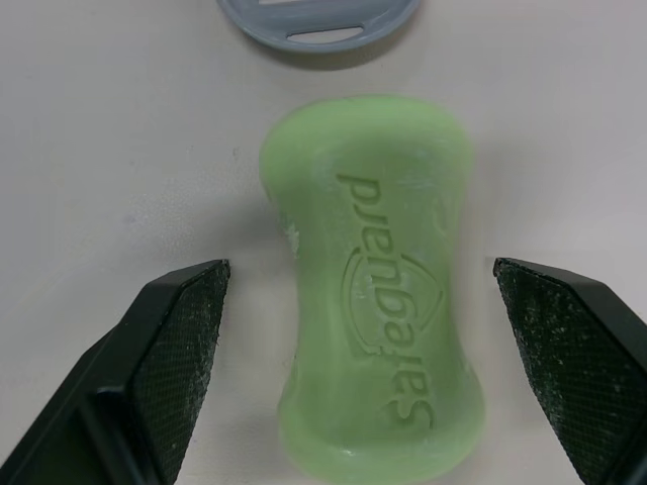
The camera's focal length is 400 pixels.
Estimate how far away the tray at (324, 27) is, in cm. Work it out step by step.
Physical span: about 4.1 cm
Edges: (236, 27), (401, 27)
Apparent span = 401 - 236 = 165 px
Distance = focal length * physical span / apparent span = 400 * 4.1 / 165 = 9.9 cm
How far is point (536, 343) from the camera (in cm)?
8.2
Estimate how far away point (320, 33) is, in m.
0.099
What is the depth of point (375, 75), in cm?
10.2
